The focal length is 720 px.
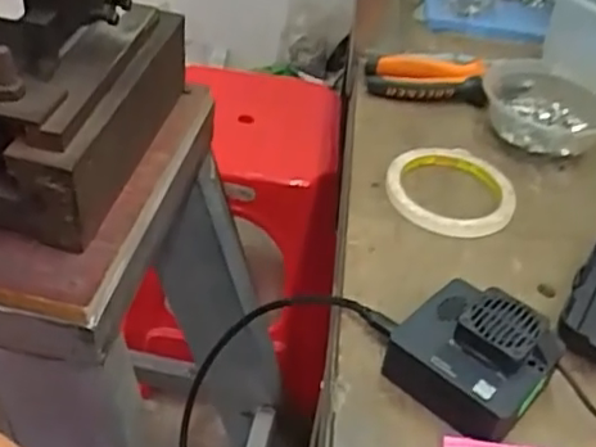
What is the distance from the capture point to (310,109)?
3.317ft

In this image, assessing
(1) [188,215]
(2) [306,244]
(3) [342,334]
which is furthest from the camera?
(2) [306,244]

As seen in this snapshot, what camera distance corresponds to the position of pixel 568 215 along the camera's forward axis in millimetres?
547

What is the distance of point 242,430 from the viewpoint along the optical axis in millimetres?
1080

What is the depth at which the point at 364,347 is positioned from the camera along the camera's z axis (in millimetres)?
433

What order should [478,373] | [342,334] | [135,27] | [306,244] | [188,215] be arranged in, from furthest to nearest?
1. [306,244]
2. [188,215]
3. [135,27]
4. [342,334]
5. [478,373]

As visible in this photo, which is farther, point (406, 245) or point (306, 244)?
point (306, 244)

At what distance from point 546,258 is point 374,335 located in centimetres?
15.1

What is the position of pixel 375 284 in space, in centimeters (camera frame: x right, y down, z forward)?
(5.1, 4.0, 47.4)

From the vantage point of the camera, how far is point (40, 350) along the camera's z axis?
1.719 ft

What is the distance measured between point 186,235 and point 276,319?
285 millimetres

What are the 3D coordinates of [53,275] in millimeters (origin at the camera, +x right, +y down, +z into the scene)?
(-169, 36, 505)

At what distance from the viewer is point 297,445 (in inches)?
43.08

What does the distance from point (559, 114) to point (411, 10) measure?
23.8 cm

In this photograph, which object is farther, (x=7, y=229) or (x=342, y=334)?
(x=7, y=229)

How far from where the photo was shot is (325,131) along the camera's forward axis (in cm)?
100.3

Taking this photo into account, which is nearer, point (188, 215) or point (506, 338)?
point (506, 338)

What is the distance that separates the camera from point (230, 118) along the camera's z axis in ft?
3.477

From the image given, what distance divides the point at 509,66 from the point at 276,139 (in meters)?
0.474

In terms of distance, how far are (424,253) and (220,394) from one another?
24.49 inches

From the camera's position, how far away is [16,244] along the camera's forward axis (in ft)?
1.698

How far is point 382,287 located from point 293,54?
1.212 meters

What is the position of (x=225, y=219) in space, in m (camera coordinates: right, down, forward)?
(-0.078, -0.005, 0.778)
